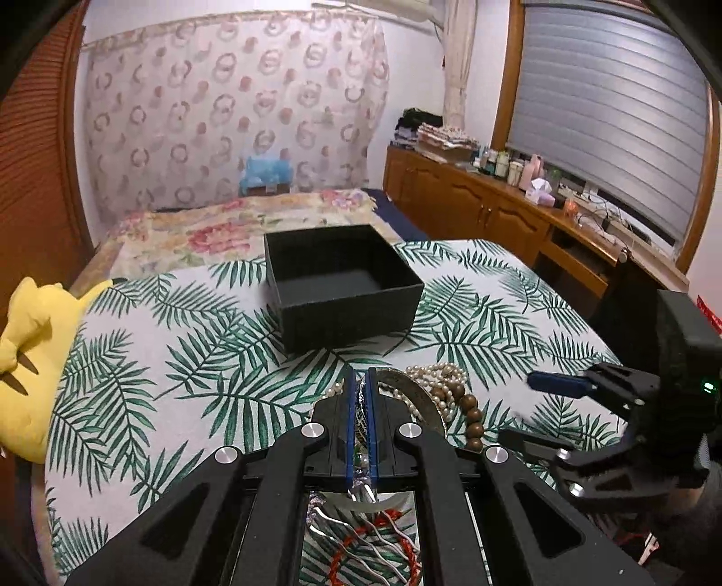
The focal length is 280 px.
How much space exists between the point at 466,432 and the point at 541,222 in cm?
125.2

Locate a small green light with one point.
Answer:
(709,386)

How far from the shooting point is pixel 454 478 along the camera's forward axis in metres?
0.058

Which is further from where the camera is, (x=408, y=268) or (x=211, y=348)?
(x=408, y=268)

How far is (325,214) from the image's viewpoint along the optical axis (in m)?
1.220

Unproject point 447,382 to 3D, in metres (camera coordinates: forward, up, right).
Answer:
(0.224, -0.065, 0.075)

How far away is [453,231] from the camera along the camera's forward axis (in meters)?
1.622

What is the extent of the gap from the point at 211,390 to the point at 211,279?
15.9 centimetres

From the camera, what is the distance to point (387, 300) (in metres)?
0.237

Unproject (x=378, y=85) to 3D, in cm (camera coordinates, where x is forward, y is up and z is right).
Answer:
(163.5, 170.3, 13.9)

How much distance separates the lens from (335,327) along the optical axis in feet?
0.773

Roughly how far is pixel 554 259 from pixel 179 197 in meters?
2.353

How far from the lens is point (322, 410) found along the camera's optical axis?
0.300 feet

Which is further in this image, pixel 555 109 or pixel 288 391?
pixel 555 109

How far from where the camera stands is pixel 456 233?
1599 mm

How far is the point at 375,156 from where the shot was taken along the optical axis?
2.068 m

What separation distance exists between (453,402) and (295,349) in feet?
0.465
